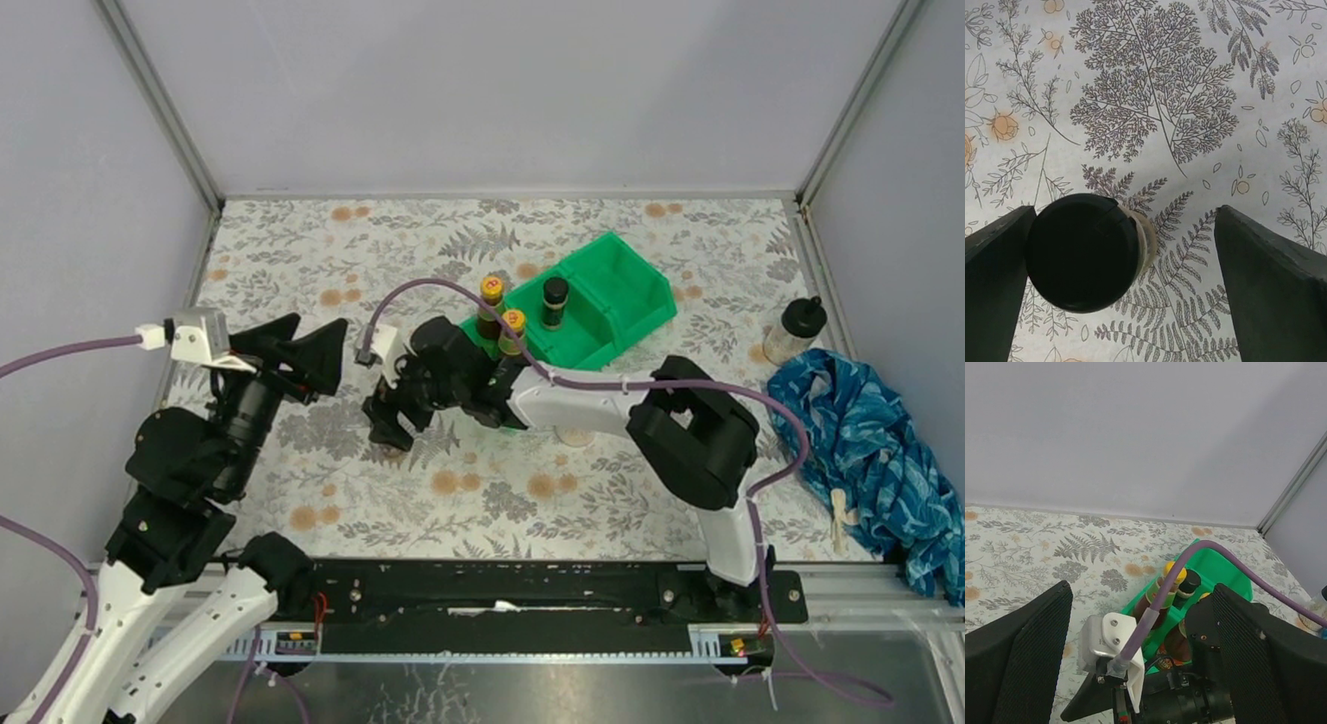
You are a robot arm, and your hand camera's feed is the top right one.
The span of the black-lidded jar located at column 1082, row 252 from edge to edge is four centimetres.
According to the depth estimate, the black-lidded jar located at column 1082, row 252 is thirteen centimetres from the camera.
